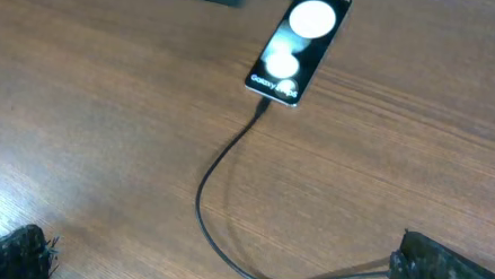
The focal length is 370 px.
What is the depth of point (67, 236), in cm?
41.8
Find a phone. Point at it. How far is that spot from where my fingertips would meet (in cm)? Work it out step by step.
Where the fingertips would meet: at (224, 248), depth ≈ 9.5 cm
Phone: at (281, 73), depth ≈ 44.2 cm
Ahead = object depth - fingertip depth = 44.2 - 9.5 = 34.7 cm
Right of the fingertips ≈ 6.8 cm
Down from the fingertips ≈ -8.2 cm
Distance = sqrt(ahead^2 + right^2 + down^2) = sqrt(34.7^2 + 6.8^2 + (-8.2)^2) = 36.3 cm
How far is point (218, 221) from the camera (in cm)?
39.2
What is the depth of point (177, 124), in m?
0.448
